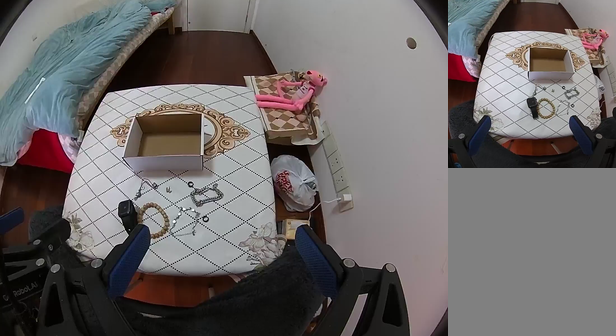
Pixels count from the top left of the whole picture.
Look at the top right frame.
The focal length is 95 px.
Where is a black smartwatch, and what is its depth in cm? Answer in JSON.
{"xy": [532, 105], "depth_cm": 31.5}
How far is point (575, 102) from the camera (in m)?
0.366
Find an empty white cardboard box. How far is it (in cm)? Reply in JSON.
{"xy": [550, 73], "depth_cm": 34.7}
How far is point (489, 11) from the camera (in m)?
0.534
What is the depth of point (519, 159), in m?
0.259
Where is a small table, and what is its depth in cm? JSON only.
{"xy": [505, 91], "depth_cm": 38.0}
